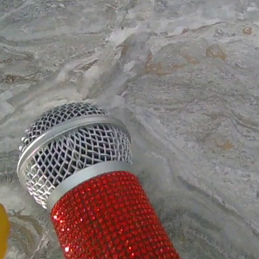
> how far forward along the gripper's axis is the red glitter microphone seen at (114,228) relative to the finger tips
0.5 in
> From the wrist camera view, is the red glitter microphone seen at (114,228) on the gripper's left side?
yes
